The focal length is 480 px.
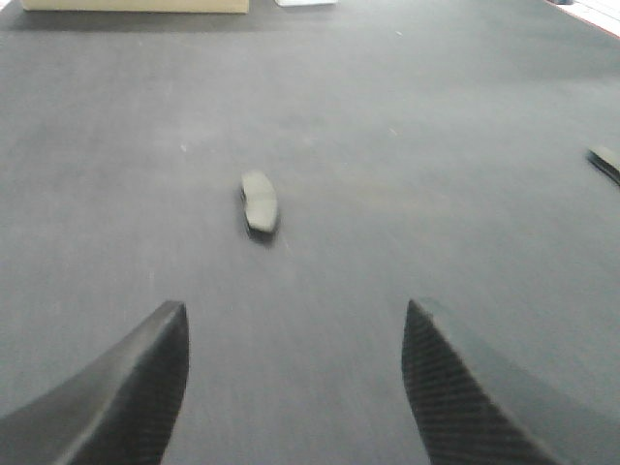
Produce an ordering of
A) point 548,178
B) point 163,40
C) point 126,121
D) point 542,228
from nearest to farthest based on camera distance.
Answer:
point 542,228 → point 548,178 → point 126,121 → point 163,40

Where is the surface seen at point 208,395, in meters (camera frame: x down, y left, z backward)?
(0.131, 0.065, -0.342)

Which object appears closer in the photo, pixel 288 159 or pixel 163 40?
pixel 288 159

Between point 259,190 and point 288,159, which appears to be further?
point 288,159

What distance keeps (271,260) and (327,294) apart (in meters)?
0.07

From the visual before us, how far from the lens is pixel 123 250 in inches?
17.74

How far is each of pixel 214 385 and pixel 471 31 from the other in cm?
92.6

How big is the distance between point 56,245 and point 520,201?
1.581 feet

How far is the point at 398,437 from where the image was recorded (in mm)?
325

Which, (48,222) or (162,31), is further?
(162,31)

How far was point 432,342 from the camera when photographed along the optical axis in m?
0.11

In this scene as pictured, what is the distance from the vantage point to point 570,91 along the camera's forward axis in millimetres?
779

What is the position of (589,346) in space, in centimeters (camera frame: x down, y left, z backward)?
(10.8, -23.2, -38.8)

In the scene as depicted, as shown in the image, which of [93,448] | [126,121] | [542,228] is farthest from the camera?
[126,121]

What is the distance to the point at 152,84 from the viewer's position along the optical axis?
2.419 ft

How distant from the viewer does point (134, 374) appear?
0.296ft

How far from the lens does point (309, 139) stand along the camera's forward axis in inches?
24.66

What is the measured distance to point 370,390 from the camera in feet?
1.15

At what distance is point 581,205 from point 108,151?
1.803 feet

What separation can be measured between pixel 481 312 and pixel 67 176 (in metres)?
0.45

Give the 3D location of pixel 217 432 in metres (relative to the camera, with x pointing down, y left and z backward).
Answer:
(0.148, 0.055, -0.322)

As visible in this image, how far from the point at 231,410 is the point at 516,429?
294 millimetres

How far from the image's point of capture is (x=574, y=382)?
363 mm
